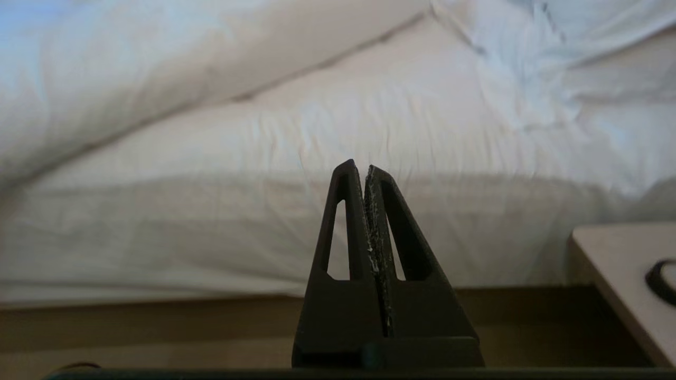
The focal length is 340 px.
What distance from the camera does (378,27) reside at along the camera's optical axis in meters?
0.708

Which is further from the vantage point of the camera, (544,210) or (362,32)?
(362,32)

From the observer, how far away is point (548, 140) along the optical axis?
0.464 metres

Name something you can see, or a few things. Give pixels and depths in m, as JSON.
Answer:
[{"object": "bedside table", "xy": [623, 275], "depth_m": 0.378}]

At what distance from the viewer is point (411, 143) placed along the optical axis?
455 mm

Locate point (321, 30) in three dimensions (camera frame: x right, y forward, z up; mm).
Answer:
(-32, 612, 289)

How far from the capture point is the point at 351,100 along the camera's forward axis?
0.532 metres

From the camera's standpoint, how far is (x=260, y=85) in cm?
55.6

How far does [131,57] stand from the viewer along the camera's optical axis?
0.458 m

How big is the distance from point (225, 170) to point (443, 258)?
1.090 feet

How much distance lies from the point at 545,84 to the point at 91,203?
0.654m

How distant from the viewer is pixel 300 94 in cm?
55.5

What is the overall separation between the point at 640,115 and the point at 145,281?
2.509 ft

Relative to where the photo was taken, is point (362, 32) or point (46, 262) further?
point (362, 32)

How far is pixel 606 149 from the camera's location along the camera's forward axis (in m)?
0.462

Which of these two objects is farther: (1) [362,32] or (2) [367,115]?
(1) [362,32]

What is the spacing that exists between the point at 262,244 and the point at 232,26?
0.335 meters

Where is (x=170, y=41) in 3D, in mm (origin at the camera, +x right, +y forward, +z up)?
(-241, 487, 214)
